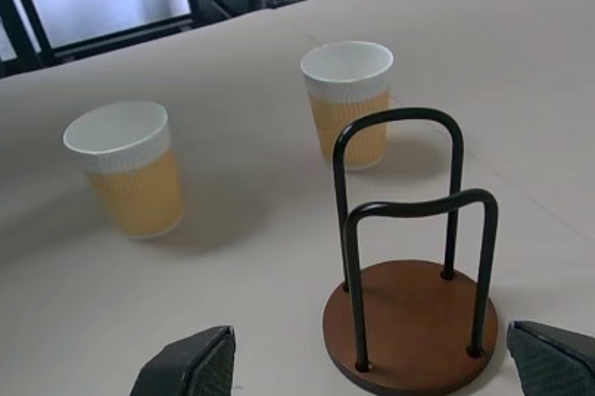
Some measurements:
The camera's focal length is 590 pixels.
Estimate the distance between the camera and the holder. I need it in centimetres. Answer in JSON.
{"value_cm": 33.1}
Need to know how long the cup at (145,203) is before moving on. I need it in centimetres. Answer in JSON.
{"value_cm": 9.9}
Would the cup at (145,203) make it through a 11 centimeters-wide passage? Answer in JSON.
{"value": true}
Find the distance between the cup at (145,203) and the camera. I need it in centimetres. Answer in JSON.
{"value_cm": 40.0}
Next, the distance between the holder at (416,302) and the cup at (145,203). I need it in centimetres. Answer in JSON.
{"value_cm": 19.7}
